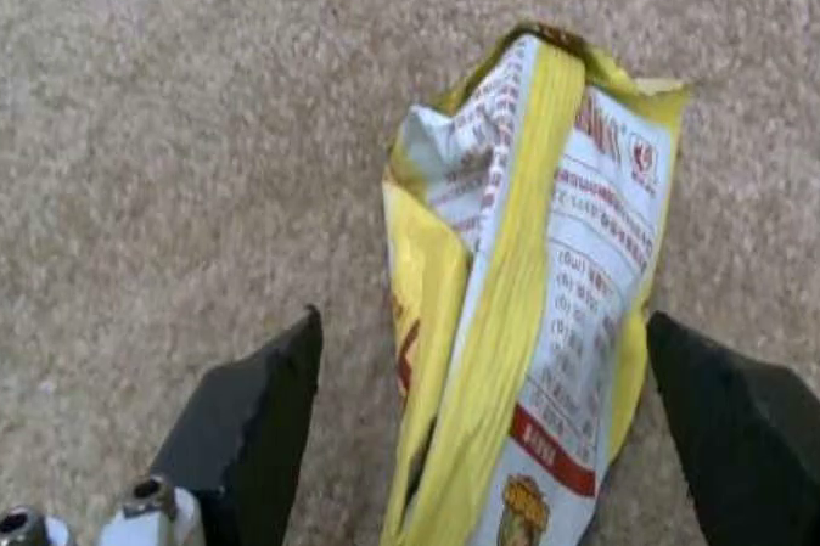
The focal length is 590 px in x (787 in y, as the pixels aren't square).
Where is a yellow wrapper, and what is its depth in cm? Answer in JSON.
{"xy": [515, 370], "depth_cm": 10.4}
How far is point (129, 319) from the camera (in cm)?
14.1
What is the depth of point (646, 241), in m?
0.130
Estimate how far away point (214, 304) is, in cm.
14.2
